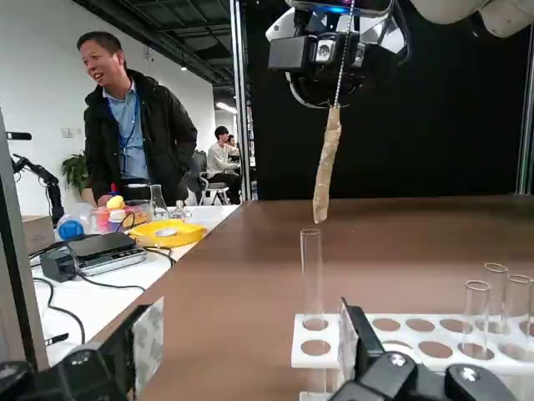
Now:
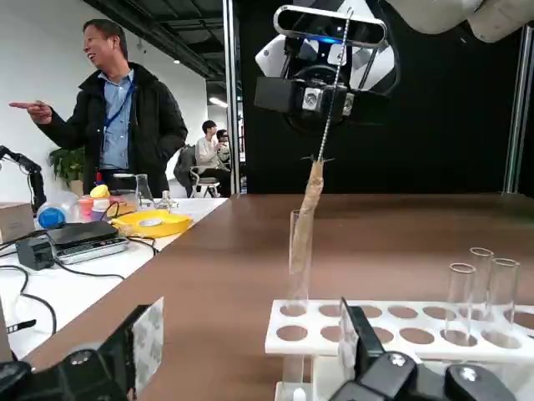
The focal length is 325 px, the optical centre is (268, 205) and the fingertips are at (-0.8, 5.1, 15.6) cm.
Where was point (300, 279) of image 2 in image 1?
[316, 289]
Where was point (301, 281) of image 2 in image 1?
[316, 291]
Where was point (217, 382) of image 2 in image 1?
[242, 393]
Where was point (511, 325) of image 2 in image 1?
[528, 338]
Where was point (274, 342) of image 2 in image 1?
[299, 357]
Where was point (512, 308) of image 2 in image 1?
[528, 320]
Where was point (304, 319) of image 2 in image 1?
[326, 333]
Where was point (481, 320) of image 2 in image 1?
[498, 333]
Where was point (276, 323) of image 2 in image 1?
[300, 338]
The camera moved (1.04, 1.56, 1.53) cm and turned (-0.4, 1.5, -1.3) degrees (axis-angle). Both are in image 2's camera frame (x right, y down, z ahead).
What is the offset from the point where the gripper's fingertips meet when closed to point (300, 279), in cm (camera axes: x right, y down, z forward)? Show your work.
Same point in image 1: (316, 289)
Lens distortion: small
Corrected for the turn = (316, 289) rotated by (0.4, -1.5, 1.3) degrees = (305, 287)
Shift in y = 287 − 279 = 8 px, too small to triangulate
Depth ≈ 27.6 cm
Right of the camera = (x − centre x) × depth / focal length = (300 − 268) × 27.6 / 325 = 2.7 cm
Down from the camera = (y − centre y) × depth / focal length = (279 − 205) × 27.6 / 325 = 6.3 cm
Offset = (right, down, depth) − fingertips = (2.7, 6.3, 27.6) − (-0.8, 5.1, 15.6) = (3.5, 1.2, 12.0) cm
Between the fingers? no
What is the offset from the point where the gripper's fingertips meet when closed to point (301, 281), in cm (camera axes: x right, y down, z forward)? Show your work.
Same point in image 1: (316, 291)
Lens distortion: small
Corrected for the turn = (316, 291) rotated by (0.4, -1.5, 1.3) degrees = (305, 289)
Shift in y = 289 − 281 = 8 px, too small to triangulate
Depth ≈ 27.7 cm
Right of the camera = (x − centre x) × depth / focal length = (301 − 268) × 27.7 / 325 = 2.8 cm
Down from the camera = (y − centre y) × depth / focal length = (281 − 205) × 27.7 / 325 = 6.5 cm
Offset = (right, down, depth) − fingertips = (2.8, 6.5, 27.7) − (-0.8, 5.1, 15.6) = (3.6, 1.4, 12.1) cm
Between the fingers? no
